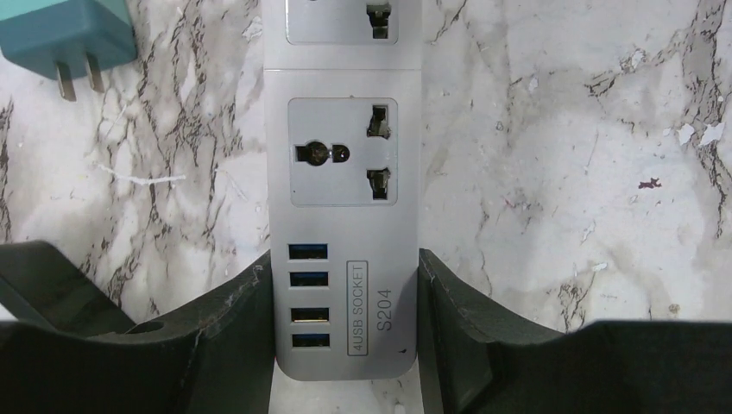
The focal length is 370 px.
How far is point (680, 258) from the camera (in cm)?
15.6
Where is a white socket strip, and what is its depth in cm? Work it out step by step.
Location: (342, 43)
Edge pixels: (268, 190), (419, 190)
Size in pixels = 419 − 268 = 151 px
True size ≈ 4.8 cm
Depth = focal length × true size / size in pixels = 370 × 4.8 / 151 = 11.8 cm
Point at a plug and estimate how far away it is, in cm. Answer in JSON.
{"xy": [67, 38], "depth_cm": 14.2}
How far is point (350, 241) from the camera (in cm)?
12.1
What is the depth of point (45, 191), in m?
0.167
